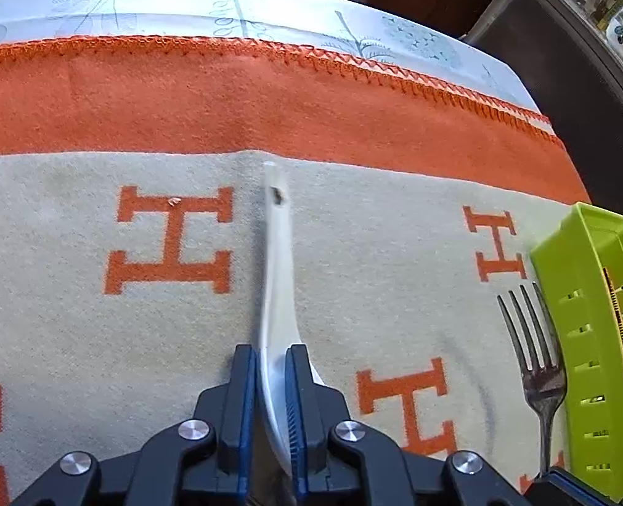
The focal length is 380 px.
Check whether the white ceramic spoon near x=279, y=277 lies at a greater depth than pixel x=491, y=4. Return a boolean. false
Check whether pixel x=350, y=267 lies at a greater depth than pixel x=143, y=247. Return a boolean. true
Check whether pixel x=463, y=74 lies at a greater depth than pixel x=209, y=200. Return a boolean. true
